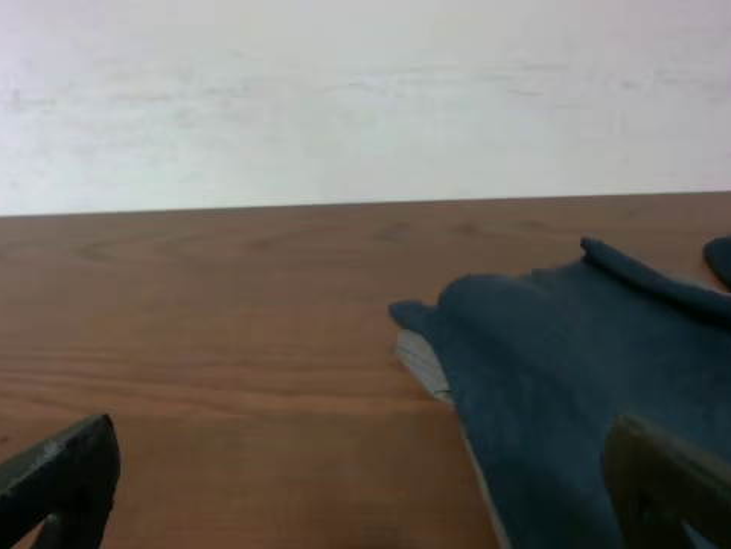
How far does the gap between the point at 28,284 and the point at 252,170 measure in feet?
0.855

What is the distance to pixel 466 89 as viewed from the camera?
54.0cm

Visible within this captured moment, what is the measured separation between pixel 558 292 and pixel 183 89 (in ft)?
1.444

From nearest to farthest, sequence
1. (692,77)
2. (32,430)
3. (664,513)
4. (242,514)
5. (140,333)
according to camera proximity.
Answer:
(664,513)
(242,514)
(32,430)
(140,333)
(692,77)

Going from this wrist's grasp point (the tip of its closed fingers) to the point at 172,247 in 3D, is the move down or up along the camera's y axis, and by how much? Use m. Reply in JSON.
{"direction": "up", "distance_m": 0.063}

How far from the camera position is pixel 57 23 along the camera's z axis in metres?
0.510

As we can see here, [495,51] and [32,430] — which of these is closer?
[32,430]

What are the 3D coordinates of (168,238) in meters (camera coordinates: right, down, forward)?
(-0.220, -0.040, 0.546)

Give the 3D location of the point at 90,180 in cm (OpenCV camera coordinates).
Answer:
(-33.7, -11.5, 59.5)

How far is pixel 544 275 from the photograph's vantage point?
418mm

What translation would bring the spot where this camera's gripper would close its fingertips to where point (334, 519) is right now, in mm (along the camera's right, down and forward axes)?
(-14, 93, 162)

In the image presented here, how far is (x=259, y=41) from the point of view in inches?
20.18

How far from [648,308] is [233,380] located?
306 mm

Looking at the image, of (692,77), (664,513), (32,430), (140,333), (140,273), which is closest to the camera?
(664,513)

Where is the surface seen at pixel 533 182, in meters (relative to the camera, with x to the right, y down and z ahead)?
(0.201, -0.110, 0.593)

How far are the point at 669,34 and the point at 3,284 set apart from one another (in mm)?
726

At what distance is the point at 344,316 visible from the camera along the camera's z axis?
1.342ft

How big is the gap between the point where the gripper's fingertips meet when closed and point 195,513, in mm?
213

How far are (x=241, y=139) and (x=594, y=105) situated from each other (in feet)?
1.311

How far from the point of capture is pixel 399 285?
1.458ft

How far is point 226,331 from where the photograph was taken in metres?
0.397

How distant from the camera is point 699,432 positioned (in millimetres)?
274

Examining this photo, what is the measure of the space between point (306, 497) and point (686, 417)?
22.0 cm

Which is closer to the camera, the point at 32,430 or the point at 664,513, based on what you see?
the point at 664,513

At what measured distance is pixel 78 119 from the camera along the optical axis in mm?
560

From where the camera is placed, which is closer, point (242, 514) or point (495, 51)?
point (242, 514)

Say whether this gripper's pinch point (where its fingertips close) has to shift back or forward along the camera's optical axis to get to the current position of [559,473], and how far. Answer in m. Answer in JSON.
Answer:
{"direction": "forward", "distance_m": 0.164}
